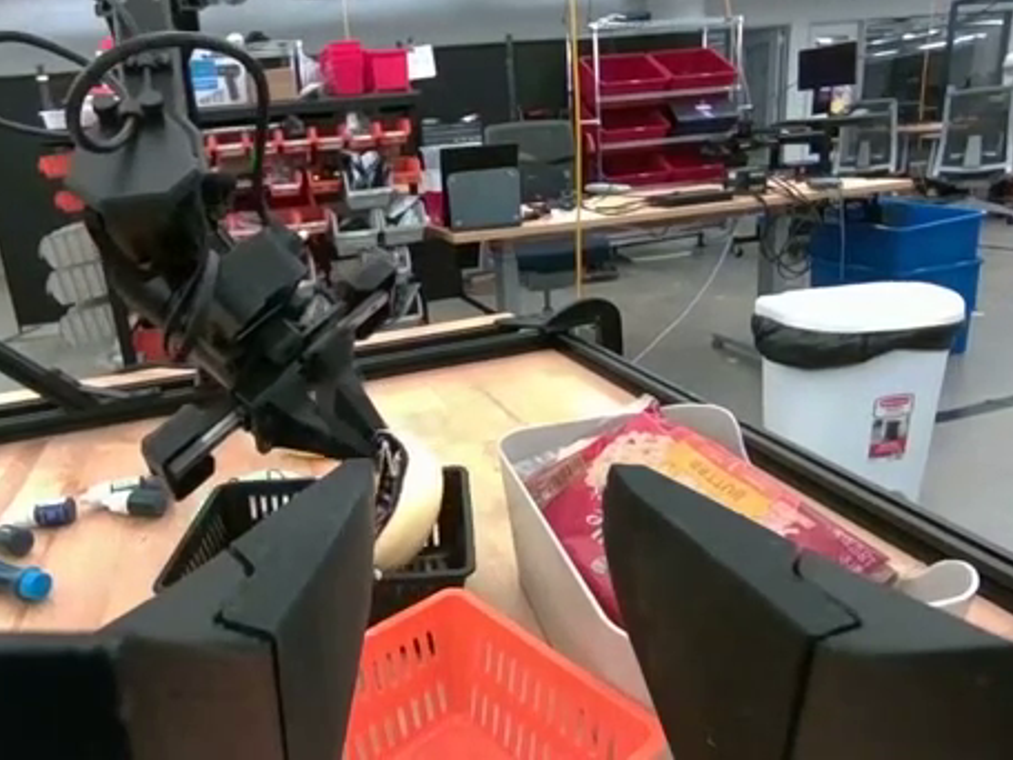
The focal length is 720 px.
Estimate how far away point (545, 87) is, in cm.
462.9
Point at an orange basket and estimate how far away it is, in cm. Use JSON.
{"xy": [465, 694], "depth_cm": 29.8}
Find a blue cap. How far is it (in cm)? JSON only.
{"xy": [36, 583], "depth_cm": 41.7}
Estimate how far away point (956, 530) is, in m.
0.383
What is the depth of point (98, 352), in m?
2.668
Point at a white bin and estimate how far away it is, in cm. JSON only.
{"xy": [849, 338], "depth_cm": 155.1}
